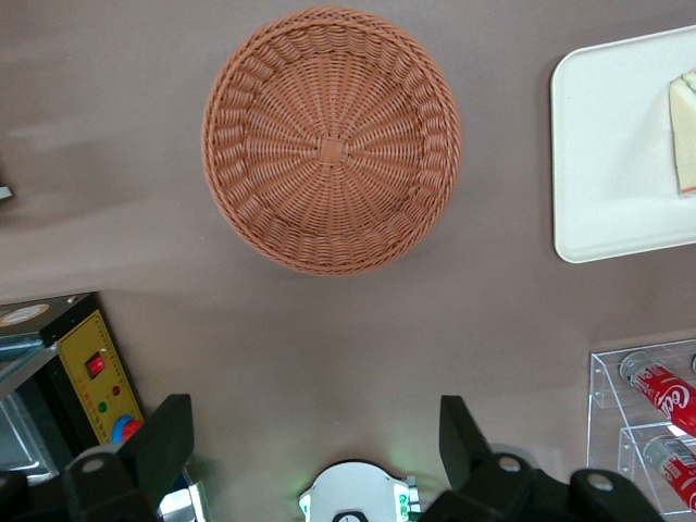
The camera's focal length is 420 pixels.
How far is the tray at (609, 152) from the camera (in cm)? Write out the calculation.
Actual span ~ 26.5 cm
Edge pixels: (623, 40), (623, 255)
Span in the image = 255 - 40 = 215 px
Depth = focal length * actual span / span in the image = 420 * 26.5 / 215 = 51.8 cm
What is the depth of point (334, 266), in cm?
52.4
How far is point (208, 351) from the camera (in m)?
0.631
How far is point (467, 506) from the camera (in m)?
0.083
